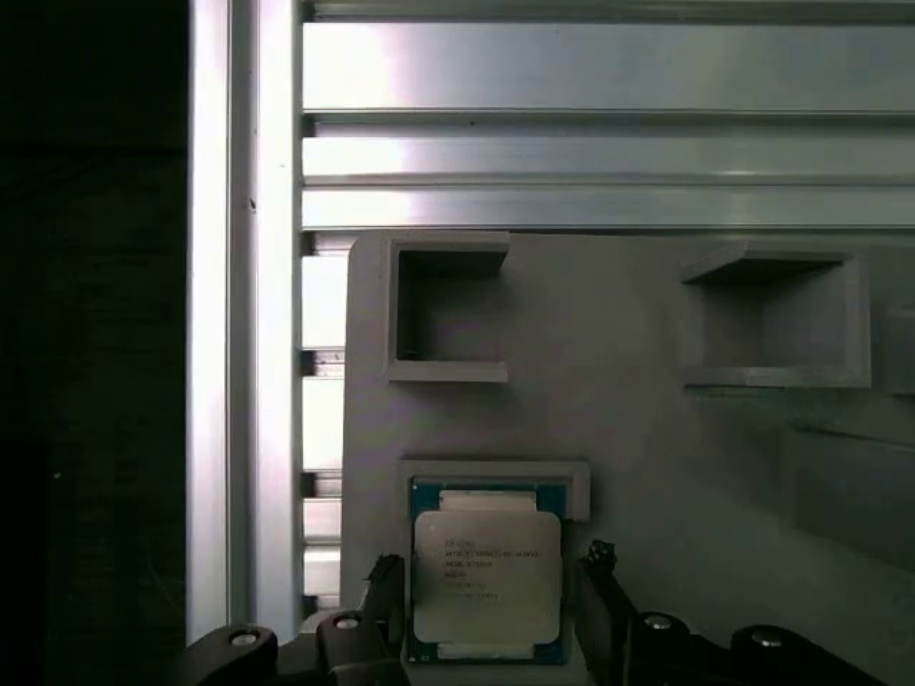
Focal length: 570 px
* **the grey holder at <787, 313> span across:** 4.7 cm
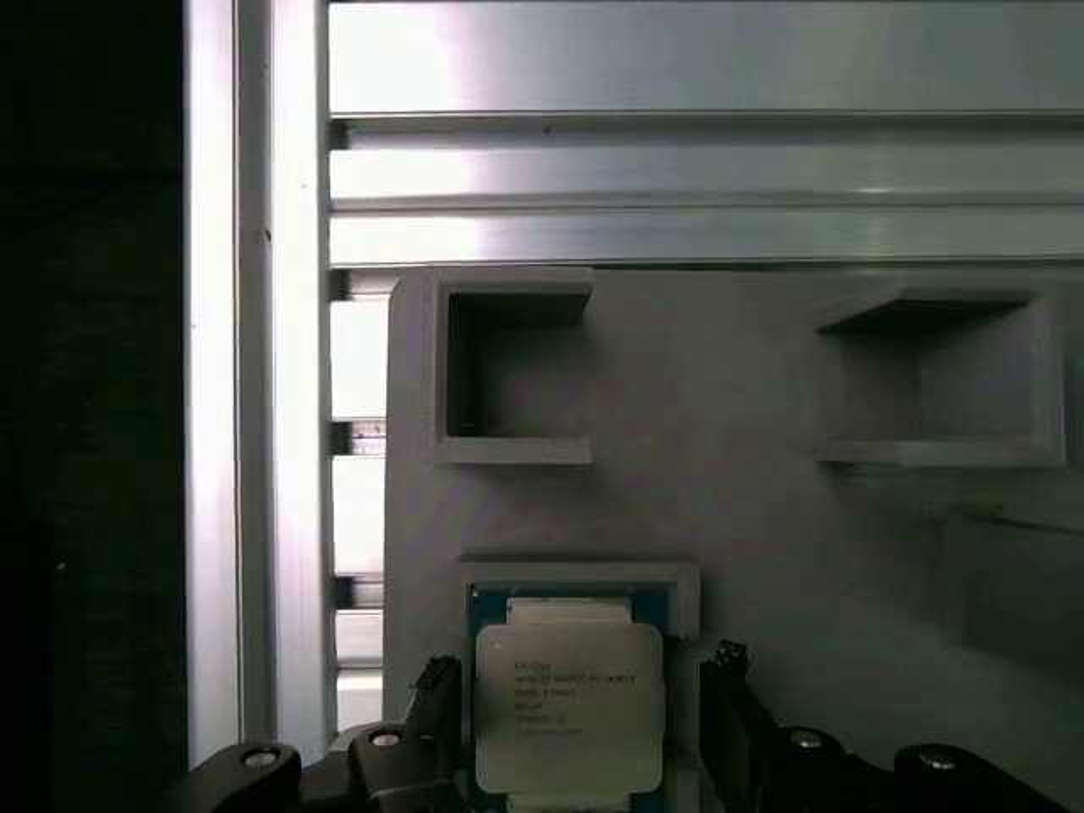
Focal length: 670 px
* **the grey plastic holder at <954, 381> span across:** 4.7 cm
